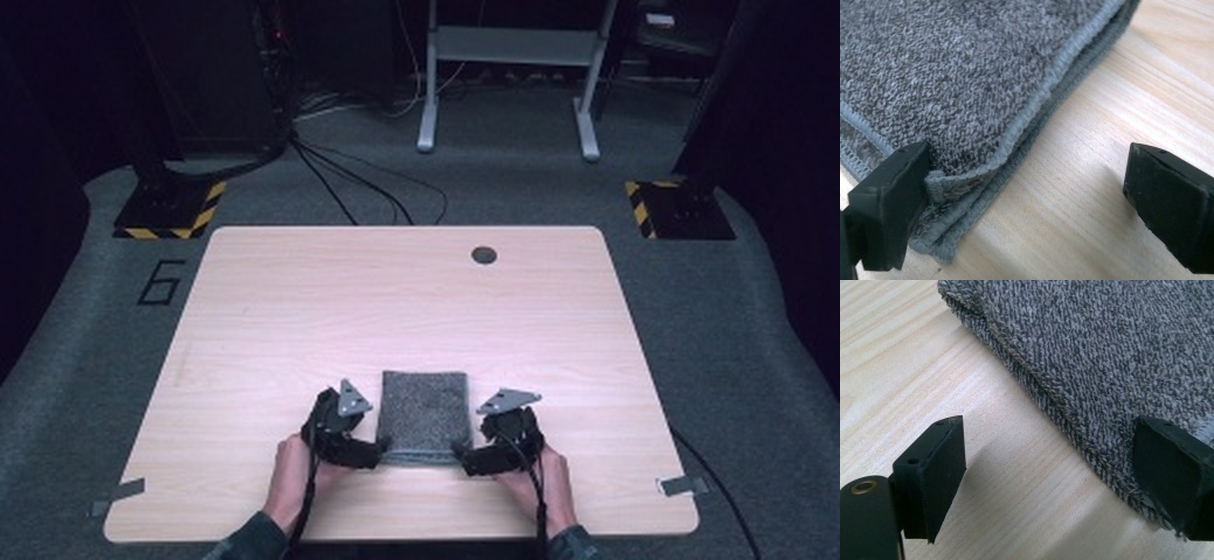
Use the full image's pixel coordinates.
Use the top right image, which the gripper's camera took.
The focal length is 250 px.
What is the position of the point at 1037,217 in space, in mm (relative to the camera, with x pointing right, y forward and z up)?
(4, 101, -31)

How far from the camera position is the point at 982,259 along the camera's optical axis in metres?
0.094

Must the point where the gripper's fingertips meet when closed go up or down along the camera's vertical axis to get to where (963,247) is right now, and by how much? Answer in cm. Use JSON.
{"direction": "down", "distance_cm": 3.4}

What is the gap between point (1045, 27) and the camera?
0.300 feet

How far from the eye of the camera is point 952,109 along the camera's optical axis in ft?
0.285

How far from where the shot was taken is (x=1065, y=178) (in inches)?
4.26

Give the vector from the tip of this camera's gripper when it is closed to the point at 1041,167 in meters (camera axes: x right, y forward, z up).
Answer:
(0.007, -0.003, -0.005)

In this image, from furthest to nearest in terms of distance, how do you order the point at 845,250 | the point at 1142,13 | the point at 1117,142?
the point at 1142,13 → the point at 1117,142 → the point at 845,250

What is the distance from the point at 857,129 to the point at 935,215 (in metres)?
0.045

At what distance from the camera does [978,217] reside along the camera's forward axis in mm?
93

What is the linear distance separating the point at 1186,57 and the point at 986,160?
0.388 feet

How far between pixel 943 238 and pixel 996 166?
0.100 ft

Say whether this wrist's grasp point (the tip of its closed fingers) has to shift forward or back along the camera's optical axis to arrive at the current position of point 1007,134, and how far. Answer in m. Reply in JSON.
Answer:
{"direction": "back", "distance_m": 0.029}

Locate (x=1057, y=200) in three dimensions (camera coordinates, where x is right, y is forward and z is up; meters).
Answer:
(0.012, 0.104, -0.024)

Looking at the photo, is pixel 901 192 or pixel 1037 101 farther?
pixel 1037 101

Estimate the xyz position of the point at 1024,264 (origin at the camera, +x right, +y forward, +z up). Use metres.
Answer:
(-0.001, 0.094, -0.046)

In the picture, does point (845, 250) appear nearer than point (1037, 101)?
Yes

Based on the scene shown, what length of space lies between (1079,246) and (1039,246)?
0.049 feet

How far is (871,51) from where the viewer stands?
9.6 centimetres

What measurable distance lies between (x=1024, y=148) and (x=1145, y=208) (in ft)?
0.165

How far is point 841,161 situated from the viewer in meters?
0.094

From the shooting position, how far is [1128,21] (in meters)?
0.107

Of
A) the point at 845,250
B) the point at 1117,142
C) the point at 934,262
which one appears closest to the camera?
the point at 845,250

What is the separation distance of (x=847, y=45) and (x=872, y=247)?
8.8 cm

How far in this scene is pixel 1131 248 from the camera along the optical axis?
98 mm

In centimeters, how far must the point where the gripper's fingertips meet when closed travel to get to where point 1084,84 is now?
4.7

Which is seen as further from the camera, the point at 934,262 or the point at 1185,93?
the point at 1185,93
